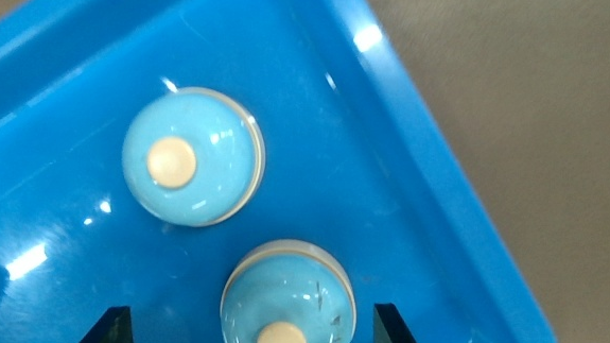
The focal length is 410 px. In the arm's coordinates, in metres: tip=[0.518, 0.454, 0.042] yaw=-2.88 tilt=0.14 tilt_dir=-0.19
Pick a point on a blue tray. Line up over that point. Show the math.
Blue tray: pixel (238, 1)
Spot straight below the gripper: (255, 305)
Offset right in the image: about -0.011 m
Offset up in the image: about 0.136 m
Image right, in the arm's axes = (cos(yaw), sin(yaw)) = (cos(-2.88), sin(-2.88)) = (-0.966, -0.259)
Image up, in the arm's axes = (-sin(yaw), cos(yaw)) = (0.259, -0.966)
Move = offset right * image right + offset up * image up = -0.011 * (-0.966, -0.259) + 0.136 * (0.259, -0.966) = (0.046, -0.129) m
Goal = tip + move = (0.518, 0.454) + (0.046, -0.129) = (0.564, 0.325) m
Length of the move = sqrt(0.046^2 + (-0.129)^2) = 0.137 m
Already lined up (within 0.02 m)? 0.137 >= 0.02, so no
